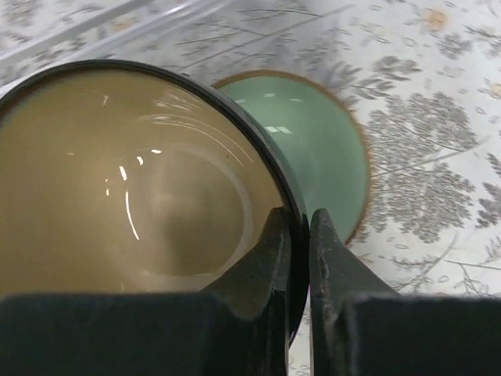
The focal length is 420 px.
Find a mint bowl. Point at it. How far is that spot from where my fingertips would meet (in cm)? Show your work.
Where the fingertips would meet: at (301, 218), depth ~ 14.9 cm
Mint bowl: at (320, 147), depth ~ 26.9 cm
Ahead = object depth - fingertip depth = 26.9 - 14.9 = 12.0 cm
Right of the fingertips ~ 1.2 cm
Down from the fingertips ~ -3.0 cm
Straight-line distance = sqrt(ahead**2 + right**2 + down**2) = sqrt(12.0**2 + 1.2**2 + (-3.0)**2) = 12.4 cm
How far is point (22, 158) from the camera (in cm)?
14.6
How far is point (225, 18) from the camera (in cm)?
29.6
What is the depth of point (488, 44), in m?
0.297
